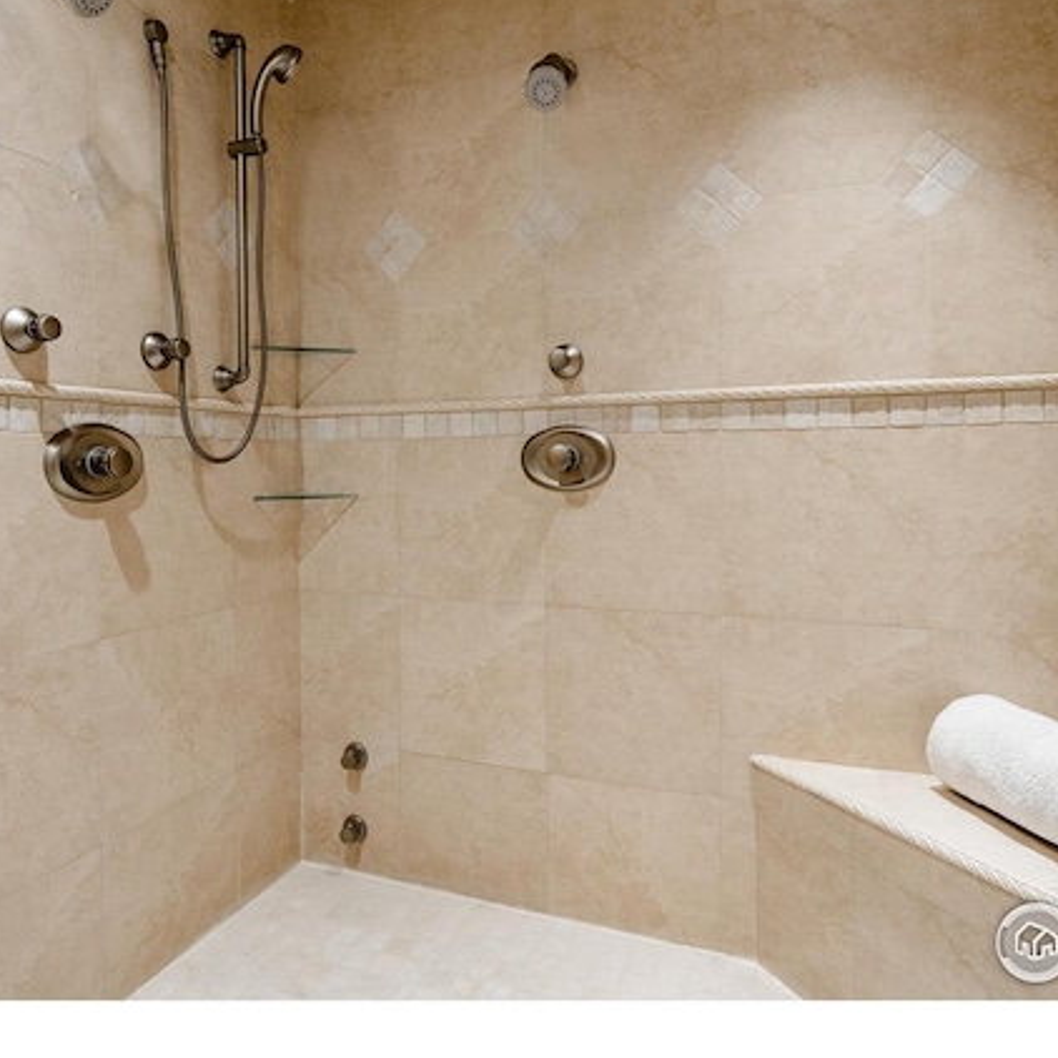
In terms of depth, which comes first from the camera: pixel <908, 176> or pixel <327, 760>? Answer: pixel <908, 176>
I'm checking: the flexible metal shower hose further than 10 feet from the camera? Reply YES or NO. Answer: NO
I want to know how far pixel <520, 635> is from the camera. Use feet. A rough figure will do. Answer: roughly 6 feet
So how far is the flexible metal shower hose seen at <241, 272> from pixel <520, 635>? Use feet. A rough figure will do. Answer: roughly 3 feet
How far is pixel <871, 427> from me, looking through this camera? Use feet. A rough figure will do. Answer: roughly 5 feet
How far do you reckon pixel <327, 760> is from pixel <908, 176>? Use feet. A rough figure will do. Answer: roughly 5 feet
